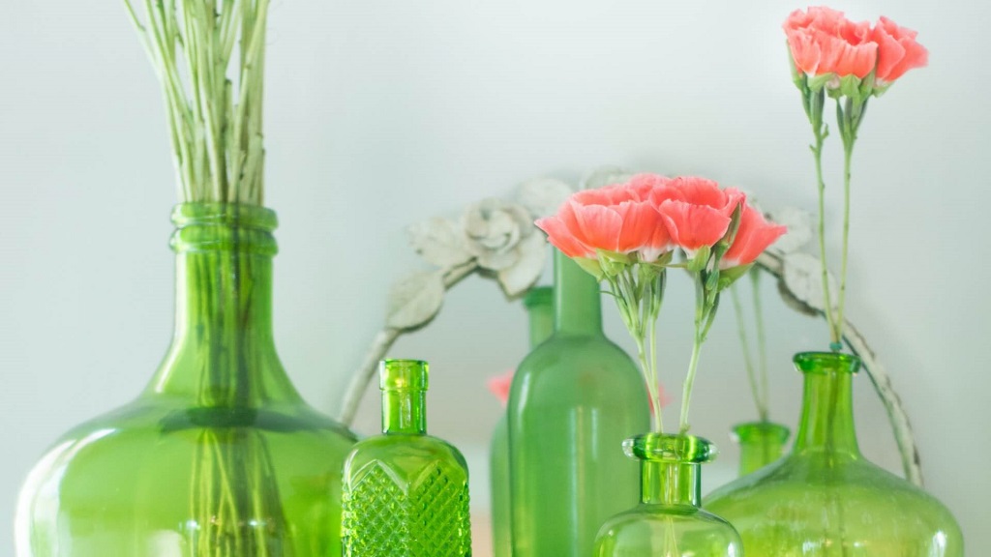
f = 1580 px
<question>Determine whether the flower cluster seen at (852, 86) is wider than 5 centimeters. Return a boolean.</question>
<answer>true</answer>
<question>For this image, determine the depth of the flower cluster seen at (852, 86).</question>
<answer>~84.8 centimeters</answer>
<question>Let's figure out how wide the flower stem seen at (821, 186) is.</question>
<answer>~0.3 centimeters</answer>
